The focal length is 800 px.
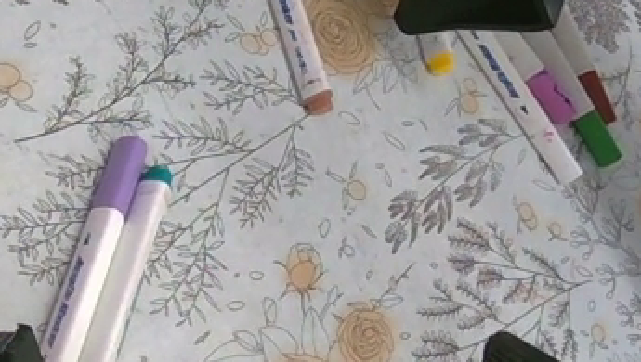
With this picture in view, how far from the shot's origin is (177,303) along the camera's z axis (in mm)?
288

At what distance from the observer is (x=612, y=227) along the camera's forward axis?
430 millimetres

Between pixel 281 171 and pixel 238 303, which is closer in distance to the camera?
pixel 238 303

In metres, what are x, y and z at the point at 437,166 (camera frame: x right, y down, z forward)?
(0.054, -0.006, 0.378)

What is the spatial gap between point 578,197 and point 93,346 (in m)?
0.271

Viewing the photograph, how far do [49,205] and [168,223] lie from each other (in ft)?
0.146

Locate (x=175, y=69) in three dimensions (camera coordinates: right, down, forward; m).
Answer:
(-0.058, -0.044, 0.320)

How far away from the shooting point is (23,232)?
0.874 ft

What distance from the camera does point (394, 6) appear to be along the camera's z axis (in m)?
0.398

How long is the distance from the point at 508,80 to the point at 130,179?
0.708ft

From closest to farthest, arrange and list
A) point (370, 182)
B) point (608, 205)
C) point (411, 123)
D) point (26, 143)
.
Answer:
1. point (26, 143)
2. point (370, 182)
3. point (411, 123)
4. point (608, 205)

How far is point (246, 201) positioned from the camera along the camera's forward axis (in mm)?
317

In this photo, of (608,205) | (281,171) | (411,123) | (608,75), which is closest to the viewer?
(281,171)

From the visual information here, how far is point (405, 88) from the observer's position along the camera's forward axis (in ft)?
1.260

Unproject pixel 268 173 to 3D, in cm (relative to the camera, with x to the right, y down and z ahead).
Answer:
(-2.2, -0.3, 32.8)

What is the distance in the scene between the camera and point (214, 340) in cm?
29.0

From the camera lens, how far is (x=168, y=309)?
28.5 centimetres

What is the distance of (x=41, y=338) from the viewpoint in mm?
258

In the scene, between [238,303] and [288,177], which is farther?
[288,177]

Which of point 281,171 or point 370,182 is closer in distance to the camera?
point 281,171

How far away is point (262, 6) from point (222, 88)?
4.8 cm

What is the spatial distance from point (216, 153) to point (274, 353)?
82 millimetres

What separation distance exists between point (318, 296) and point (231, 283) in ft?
0.126
